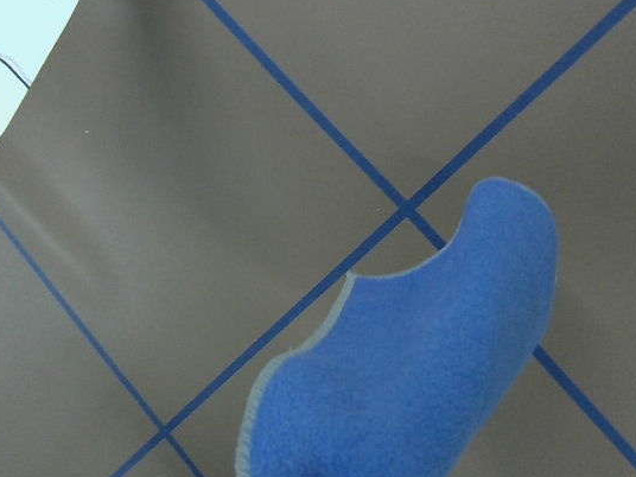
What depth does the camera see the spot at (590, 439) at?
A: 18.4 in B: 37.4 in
A
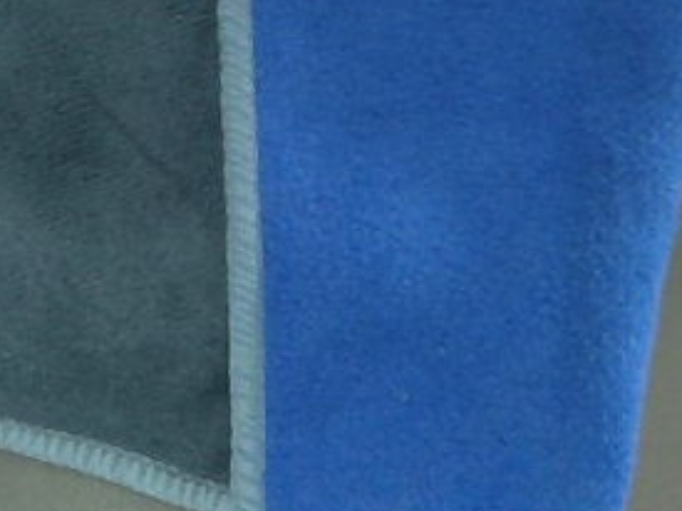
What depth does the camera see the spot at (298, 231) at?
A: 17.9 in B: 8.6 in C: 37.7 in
B
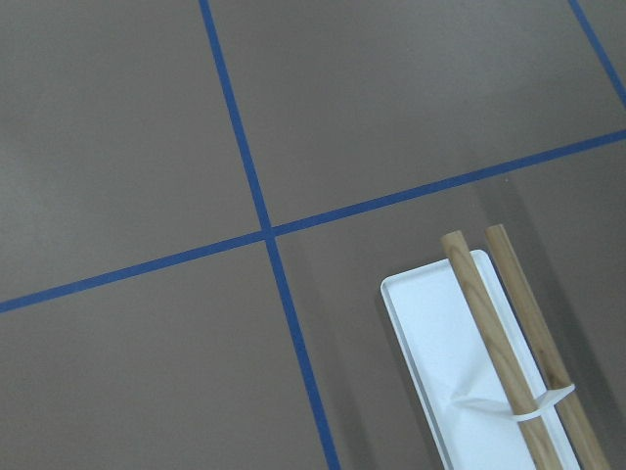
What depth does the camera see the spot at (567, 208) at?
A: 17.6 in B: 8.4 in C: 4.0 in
A
